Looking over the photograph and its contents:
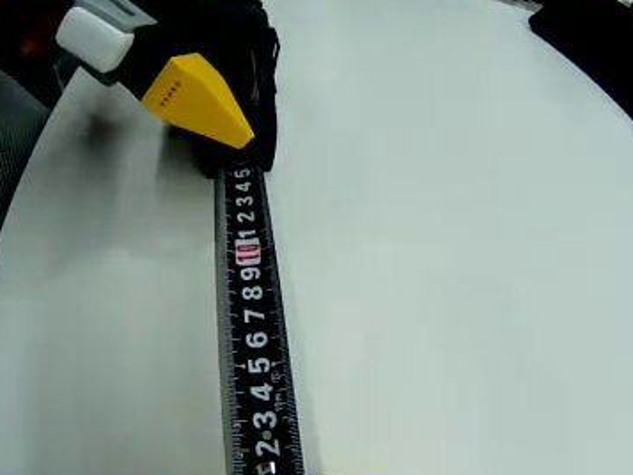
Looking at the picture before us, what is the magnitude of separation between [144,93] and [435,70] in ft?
0.77

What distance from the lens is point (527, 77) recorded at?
1.012ft

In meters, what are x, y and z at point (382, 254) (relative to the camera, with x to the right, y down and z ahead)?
(0.030, 0.007, 0.170)

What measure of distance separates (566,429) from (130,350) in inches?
7.66

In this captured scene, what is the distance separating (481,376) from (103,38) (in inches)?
8.19

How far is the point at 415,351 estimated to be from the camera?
0.14 meters

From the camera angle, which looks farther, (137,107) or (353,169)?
(137,107)

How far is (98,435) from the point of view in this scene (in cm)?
11.4

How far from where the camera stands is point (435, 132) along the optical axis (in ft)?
0.75

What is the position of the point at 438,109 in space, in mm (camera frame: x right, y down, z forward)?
(87, -92, 246)

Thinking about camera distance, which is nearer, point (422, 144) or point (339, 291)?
point (339, 291)

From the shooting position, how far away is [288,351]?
129 mm

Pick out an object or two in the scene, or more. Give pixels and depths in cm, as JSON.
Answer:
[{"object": "black case", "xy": [250, 85], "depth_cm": 16.2}, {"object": "blade", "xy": [250, 334], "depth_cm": 12.9}]

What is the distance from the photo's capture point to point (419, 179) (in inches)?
7.89

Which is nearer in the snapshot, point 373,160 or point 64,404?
point 64,404

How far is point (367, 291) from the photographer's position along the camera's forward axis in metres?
0.16

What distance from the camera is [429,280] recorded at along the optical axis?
163mm

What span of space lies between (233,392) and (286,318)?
4.1cm
